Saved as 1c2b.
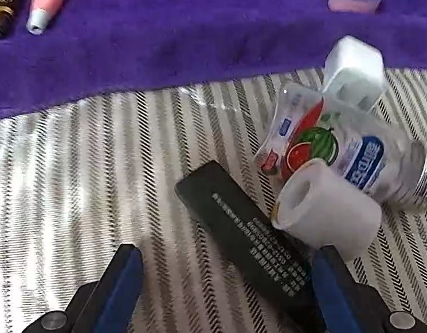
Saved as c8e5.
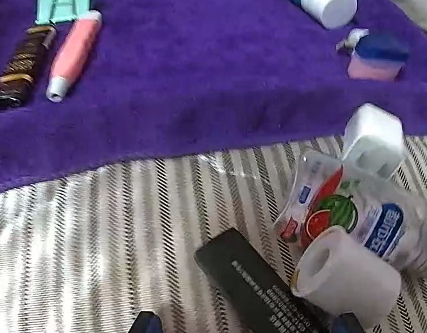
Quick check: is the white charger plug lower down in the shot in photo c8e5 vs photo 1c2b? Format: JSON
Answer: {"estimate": "yes"}
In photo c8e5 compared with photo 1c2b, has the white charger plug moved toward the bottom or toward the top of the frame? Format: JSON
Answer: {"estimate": "toward the bottom"}
